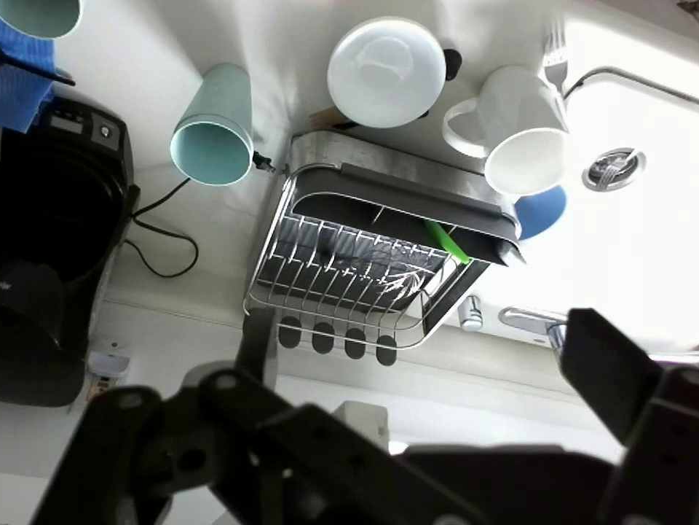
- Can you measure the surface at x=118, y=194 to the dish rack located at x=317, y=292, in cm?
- Approximately 36.0cm
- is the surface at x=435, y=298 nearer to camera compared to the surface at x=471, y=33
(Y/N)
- N
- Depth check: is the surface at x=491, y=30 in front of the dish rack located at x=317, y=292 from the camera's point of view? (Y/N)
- Y
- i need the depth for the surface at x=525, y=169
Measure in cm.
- Approximately 60.0cm
